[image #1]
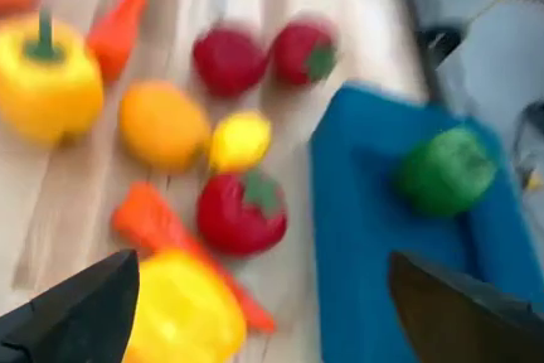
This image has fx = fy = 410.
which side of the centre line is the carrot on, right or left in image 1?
Left

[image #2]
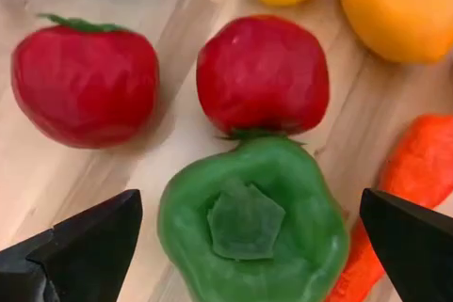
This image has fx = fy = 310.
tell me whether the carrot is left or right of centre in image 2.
Right

